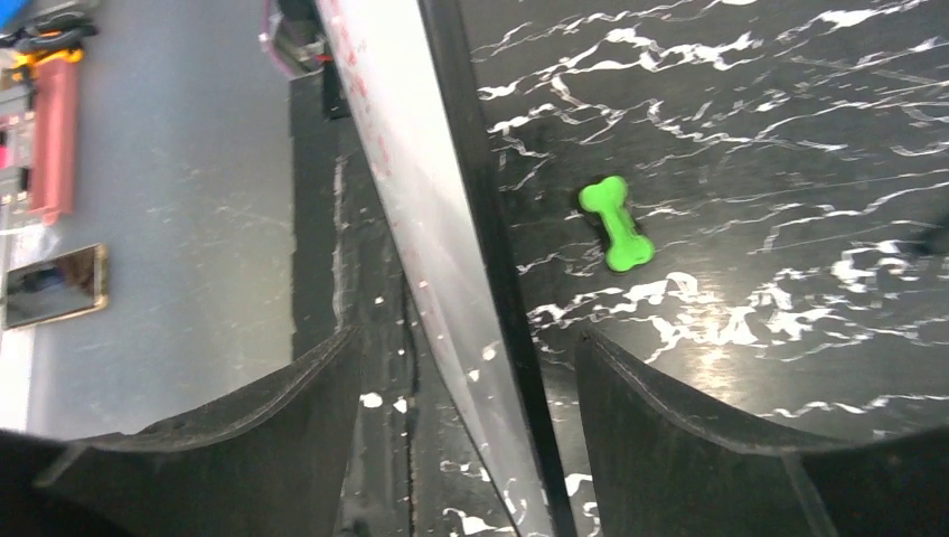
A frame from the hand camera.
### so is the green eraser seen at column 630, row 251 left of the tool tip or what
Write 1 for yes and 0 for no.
0

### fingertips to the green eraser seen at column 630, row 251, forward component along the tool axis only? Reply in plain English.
Measured along the approach axis, the fingertips are short of the green eraser seen at column 630, row 251 by 16.3 cm.

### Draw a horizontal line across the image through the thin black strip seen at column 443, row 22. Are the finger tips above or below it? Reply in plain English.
In the image, the finger tips are below the thin black strip seen at column 443, row 22.

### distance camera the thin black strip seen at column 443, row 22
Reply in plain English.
Measured from the camera, the thin black strip seen at column 443, row 22 is 7.5 cm away.

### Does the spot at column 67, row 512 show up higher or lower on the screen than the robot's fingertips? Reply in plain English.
In the photo, the spot at column 67, row 512 appears lower than the robot's fingertips.

